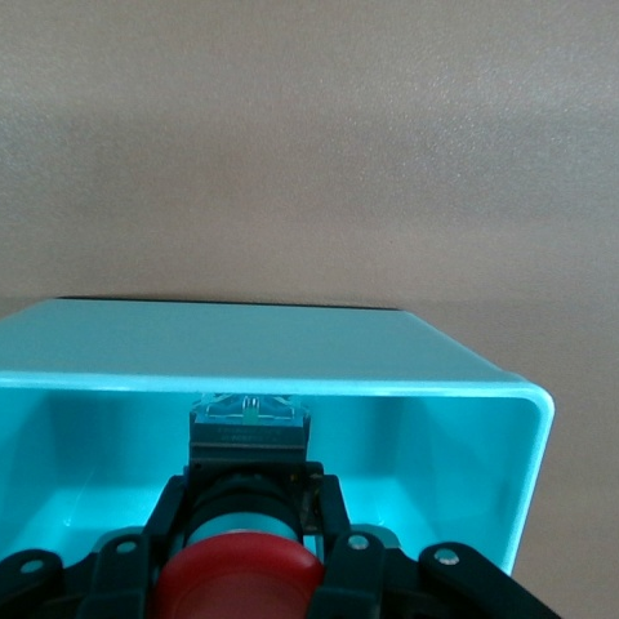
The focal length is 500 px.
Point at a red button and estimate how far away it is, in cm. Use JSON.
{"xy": [236, 580], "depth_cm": 9.2}
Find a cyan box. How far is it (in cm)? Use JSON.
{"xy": [231, 379], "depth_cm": 9.9}
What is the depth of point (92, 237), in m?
0.155
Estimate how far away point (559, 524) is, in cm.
20.8
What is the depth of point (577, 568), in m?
0.217
